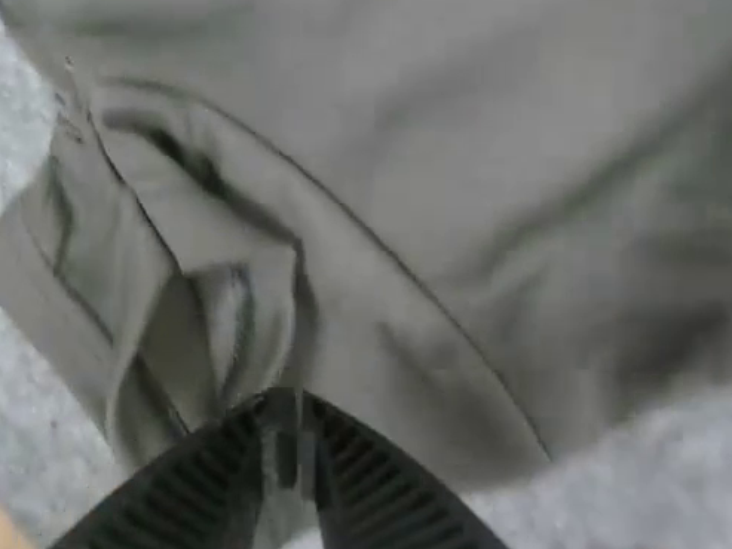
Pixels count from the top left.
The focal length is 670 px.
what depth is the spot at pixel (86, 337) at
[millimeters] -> 168 millimeters.
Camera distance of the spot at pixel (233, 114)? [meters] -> 0.155 meters.
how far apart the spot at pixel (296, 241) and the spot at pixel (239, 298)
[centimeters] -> 2.1 centimeters.
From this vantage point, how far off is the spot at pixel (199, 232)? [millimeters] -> 156 millimeters.
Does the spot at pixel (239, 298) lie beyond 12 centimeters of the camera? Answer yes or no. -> Yes.
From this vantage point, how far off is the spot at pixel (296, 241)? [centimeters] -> 16.5 centimeters.
